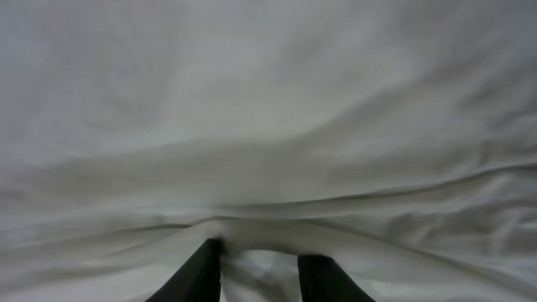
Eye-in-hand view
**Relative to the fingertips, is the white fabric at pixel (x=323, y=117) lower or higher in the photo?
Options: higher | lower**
higher

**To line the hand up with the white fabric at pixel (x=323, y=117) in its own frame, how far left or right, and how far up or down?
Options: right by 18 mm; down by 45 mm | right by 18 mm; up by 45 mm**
right by 18 mm; up by 45 mm

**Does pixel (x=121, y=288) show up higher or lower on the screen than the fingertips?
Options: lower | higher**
lower

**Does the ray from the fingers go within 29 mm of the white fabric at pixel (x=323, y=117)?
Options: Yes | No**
No

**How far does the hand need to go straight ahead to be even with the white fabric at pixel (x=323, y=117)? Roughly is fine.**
10 mm

